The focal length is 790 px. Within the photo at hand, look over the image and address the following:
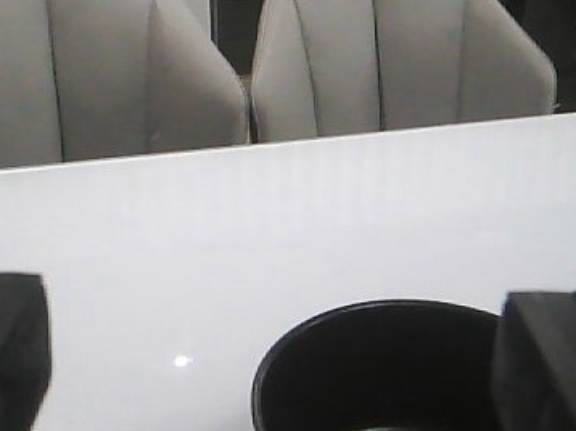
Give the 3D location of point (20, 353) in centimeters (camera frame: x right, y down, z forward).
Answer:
(-3.3, 1.7, 9.8)

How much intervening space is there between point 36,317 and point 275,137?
1.04 metres

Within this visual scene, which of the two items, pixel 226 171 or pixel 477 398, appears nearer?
pixel 477 398

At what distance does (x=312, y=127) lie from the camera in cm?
120.7

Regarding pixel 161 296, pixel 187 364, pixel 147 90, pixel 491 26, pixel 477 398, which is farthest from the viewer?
pixel 491 26

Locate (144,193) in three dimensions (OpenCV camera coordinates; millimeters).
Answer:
(-146, -22, 798)

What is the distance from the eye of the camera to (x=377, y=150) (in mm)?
913

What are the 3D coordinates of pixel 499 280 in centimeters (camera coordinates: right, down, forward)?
(17.3, 5.3, 65.6)

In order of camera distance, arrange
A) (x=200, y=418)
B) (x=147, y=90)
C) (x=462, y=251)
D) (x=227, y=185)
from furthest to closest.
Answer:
(x=147, y=90) → (x=227, y=185) → (x=462, y=251) → (x=200, y=418)

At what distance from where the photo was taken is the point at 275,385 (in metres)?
0.42

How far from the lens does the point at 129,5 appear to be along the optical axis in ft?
3.67

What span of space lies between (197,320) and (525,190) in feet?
1.30

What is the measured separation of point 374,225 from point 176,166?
24.6 centimetres

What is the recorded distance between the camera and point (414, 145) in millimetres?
925

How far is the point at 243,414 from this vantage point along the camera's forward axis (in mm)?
502

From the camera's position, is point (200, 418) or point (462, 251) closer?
point (200, 418)

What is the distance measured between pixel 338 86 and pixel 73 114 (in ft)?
1.34

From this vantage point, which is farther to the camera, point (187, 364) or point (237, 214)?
point (237, 214)

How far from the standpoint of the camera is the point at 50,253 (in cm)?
68.7

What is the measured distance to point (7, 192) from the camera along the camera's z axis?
2.609ft

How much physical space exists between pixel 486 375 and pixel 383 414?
0.227ft

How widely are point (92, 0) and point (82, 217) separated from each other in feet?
1.61

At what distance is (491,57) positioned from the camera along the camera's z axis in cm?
122.4
